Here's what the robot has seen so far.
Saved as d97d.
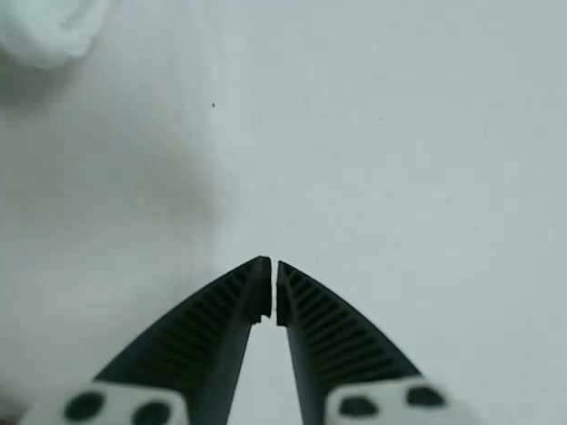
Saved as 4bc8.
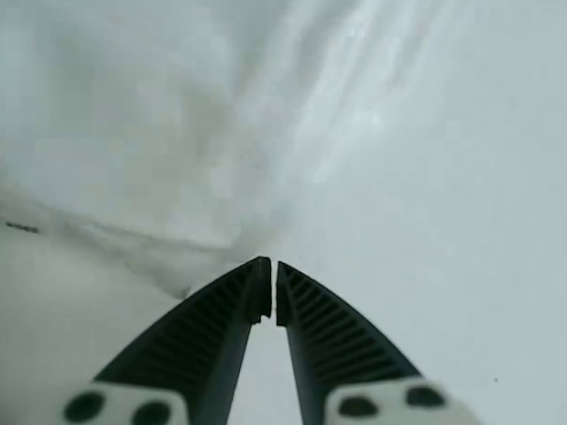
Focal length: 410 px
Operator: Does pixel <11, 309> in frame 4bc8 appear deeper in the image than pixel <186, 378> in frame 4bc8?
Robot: yes
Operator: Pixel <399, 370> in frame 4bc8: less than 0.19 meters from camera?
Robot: yes
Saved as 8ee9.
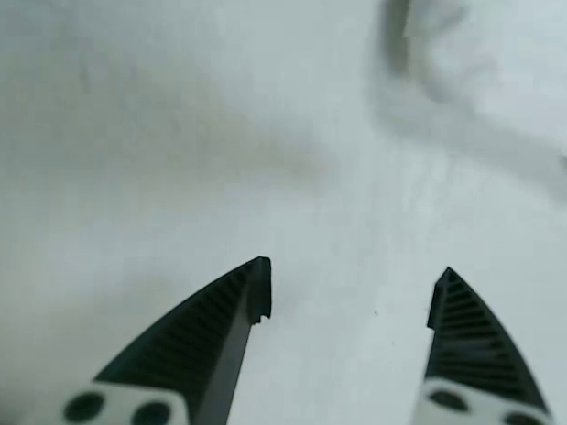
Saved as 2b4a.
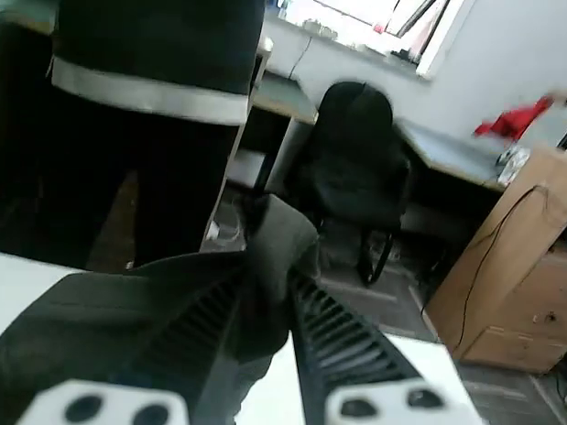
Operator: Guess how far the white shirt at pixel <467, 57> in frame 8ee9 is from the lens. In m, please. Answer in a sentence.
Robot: I'd say 0.133 meters.
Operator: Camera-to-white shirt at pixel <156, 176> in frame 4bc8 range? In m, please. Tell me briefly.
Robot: 0.132 meters from the camera.
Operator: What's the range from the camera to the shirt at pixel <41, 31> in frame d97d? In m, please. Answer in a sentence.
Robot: That's 0.130 meters.
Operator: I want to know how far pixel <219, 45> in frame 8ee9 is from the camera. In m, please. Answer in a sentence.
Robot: The camera is 0.152 meters from pixel <219, 45> in frame 8ee9.
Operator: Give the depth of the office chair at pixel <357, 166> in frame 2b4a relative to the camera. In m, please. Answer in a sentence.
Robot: It's 1.825 meters away.
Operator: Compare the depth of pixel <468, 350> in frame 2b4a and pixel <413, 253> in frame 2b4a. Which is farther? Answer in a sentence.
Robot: My answer is pixel <413, 253> in frame 2b4a.
